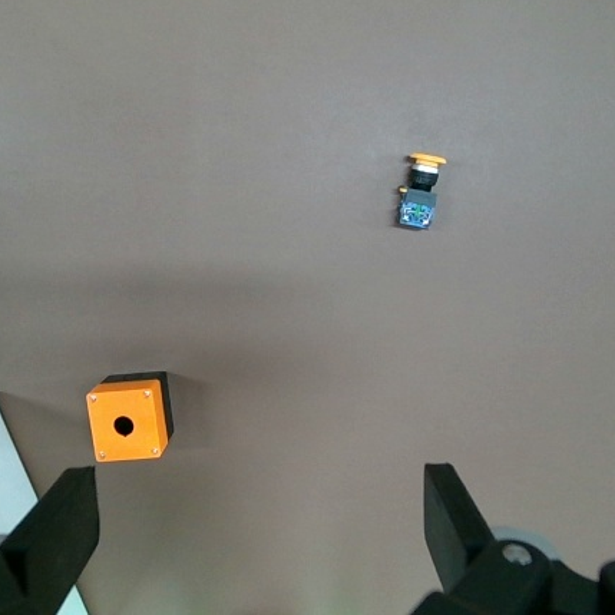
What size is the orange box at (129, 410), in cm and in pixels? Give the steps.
True span ≈ 9.1 cm
Edges: (127, 375), (133, 459)
Span in pixels = √((133 - 127)² + (459 - 375)²) = 84 px
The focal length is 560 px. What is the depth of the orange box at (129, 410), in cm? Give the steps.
Distance from the camera = focal length · true span / span in pixels = 560 · 9.1 / 84 = 60.7 cm
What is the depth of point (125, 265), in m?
0.63
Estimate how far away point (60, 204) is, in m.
0.62
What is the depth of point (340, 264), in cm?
62.0
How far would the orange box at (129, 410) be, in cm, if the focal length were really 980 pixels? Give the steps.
Distance from the camera = focal length · true span / span in pixels = 980 · 9.1 / 84 = 106.2 cm
